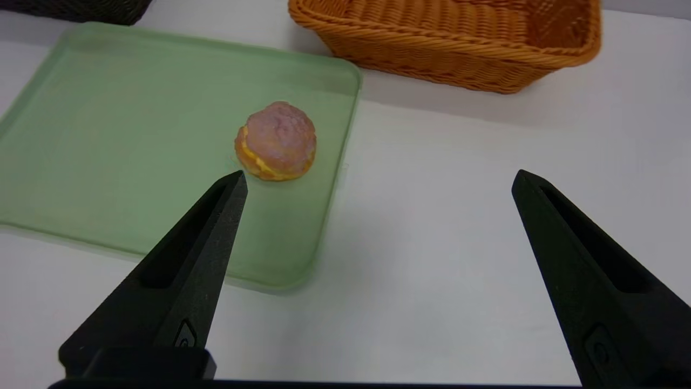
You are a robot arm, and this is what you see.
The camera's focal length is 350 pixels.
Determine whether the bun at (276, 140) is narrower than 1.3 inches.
no
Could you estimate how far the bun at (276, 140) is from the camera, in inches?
Estimated at 12.5 inches.
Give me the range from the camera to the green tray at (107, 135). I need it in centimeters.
That's 38.3 centimeters.
